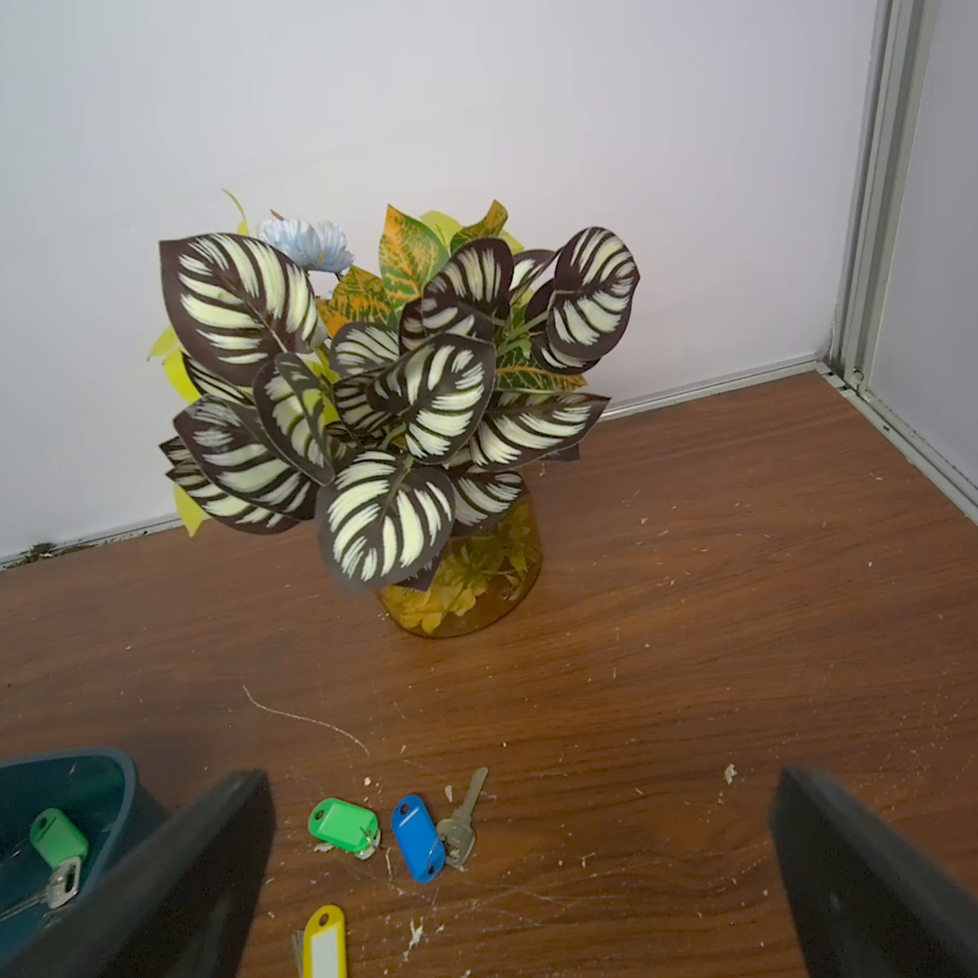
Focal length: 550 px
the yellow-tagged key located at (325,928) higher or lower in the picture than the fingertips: lower
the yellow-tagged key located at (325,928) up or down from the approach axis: down
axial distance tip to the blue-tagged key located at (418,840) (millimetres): 139
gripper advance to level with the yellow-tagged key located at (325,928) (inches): 4.2
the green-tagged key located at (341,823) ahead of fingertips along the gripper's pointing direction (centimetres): 15.5
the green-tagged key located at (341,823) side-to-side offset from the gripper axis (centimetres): left by 10.2
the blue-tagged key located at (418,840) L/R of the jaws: left
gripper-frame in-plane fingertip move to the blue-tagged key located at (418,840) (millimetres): left by 51, then down by 227
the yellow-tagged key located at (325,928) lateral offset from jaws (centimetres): left by 9.9
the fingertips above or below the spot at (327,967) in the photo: above
